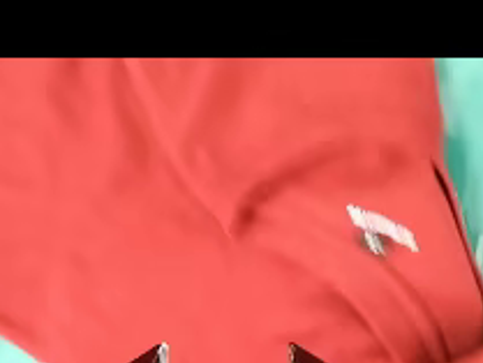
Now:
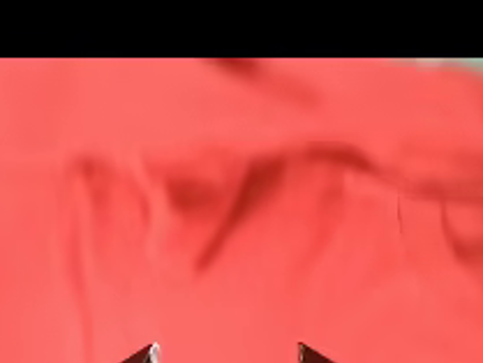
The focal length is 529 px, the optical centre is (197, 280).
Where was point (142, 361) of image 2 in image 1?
on the gripper
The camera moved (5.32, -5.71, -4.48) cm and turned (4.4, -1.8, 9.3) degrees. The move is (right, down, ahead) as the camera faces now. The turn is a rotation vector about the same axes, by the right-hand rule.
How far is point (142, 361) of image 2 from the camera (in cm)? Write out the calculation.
In image 1: it moves with the camera, so can't triangulate
Depth ≈ 15.2 cm
